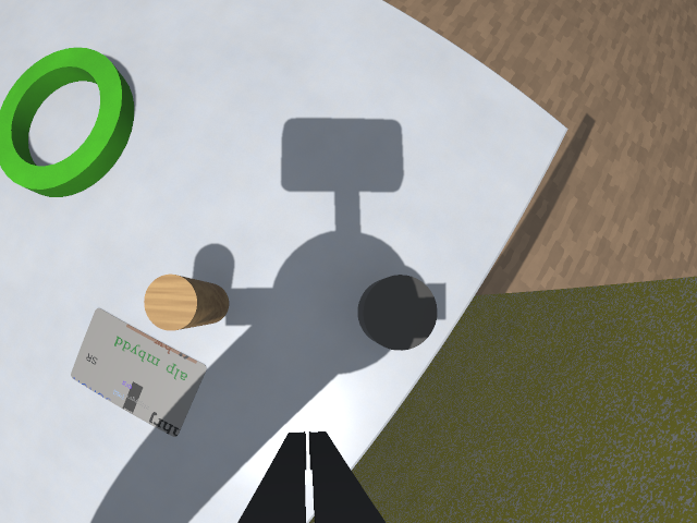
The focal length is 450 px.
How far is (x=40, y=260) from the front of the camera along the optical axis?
0.260 meters

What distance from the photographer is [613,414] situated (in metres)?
0.351

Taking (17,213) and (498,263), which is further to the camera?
(498,263)

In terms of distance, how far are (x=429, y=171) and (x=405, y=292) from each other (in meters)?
0.089

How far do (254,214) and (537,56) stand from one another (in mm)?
1124

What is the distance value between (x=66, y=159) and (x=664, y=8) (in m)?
1.843

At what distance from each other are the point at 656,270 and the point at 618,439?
957mm

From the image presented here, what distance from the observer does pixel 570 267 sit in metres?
1.017

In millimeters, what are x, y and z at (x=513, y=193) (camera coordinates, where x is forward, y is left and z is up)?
(293, -115, 47)

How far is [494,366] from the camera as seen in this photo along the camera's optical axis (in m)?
0.659

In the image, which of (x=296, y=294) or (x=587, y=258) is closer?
(x=296, y=294)

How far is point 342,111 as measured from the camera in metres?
0.288

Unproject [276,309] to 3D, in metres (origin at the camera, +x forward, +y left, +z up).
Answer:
(0.272, 0.045, -0.030)

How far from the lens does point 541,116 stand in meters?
0.302

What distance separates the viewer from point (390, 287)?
24.9cm

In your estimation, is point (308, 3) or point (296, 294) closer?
point (296, 294)

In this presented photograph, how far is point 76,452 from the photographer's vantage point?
0.817 feet
